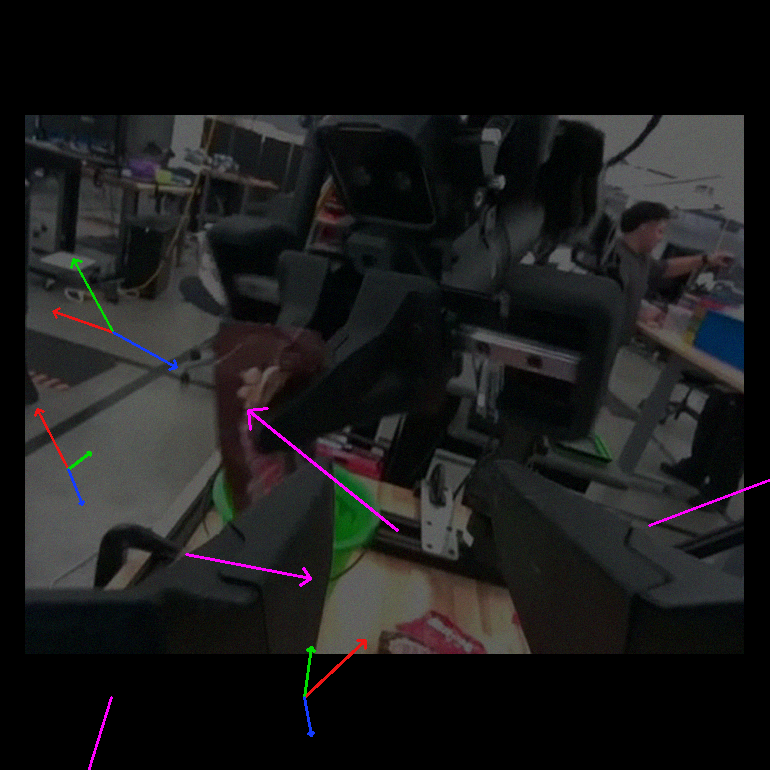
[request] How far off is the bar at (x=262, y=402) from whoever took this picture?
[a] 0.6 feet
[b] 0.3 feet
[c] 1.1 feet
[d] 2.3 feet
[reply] a
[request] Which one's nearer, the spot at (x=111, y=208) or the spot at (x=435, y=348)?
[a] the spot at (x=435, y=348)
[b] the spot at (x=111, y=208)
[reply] a
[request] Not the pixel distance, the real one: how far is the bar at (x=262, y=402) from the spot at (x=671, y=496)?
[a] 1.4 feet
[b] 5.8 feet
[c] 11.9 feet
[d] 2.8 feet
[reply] c
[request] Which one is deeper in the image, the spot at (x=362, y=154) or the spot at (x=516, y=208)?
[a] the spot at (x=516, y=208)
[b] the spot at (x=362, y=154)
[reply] a
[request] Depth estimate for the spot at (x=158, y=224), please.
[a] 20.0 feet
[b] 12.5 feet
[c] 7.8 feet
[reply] b
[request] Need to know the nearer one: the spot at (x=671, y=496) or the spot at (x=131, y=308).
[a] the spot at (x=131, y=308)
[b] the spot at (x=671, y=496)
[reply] b
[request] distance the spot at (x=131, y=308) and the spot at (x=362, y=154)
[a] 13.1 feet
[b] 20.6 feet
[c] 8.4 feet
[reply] a
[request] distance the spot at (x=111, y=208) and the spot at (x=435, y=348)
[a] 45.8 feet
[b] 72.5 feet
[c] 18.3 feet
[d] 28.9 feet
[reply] c
